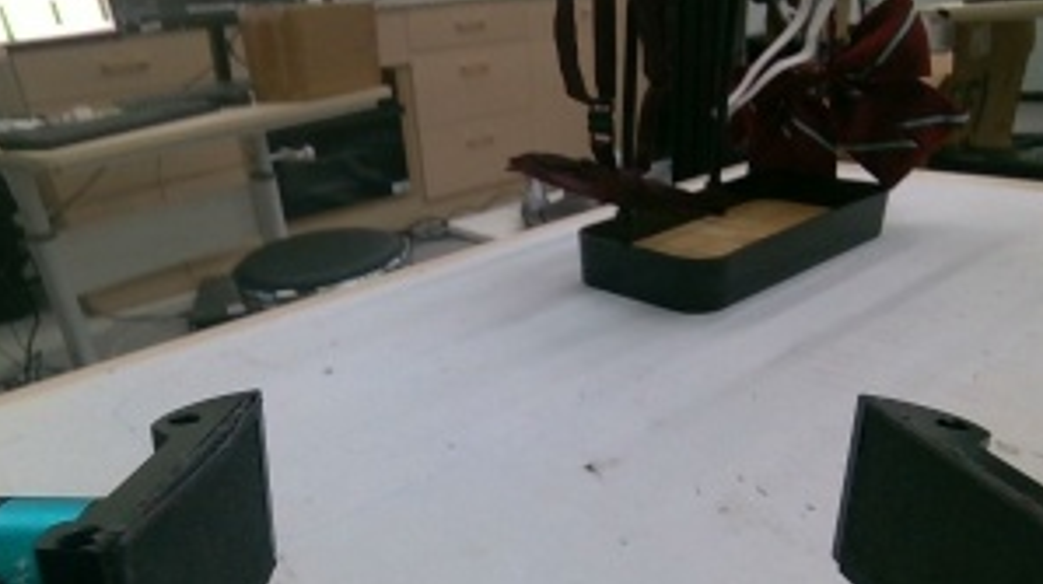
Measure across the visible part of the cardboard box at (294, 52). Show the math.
Real size ≈ 26.7 cm
Edges: (250, 57), (376, 43)
Size in the image = sqrt((376 - 250)^2 + (57 - 43)^2) = 127 px
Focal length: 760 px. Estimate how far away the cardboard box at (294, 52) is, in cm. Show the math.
Depth = focal length * real size / size in the image = 760 * 26.7 / 127 = 159.8 cm
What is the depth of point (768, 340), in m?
0.36
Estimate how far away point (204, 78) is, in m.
2.34
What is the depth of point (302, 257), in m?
1.34
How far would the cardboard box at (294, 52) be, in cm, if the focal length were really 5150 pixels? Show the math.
Depth = focal length * real size / size in the image = 5150 * 26.7 / 127 = 1082.7 cm
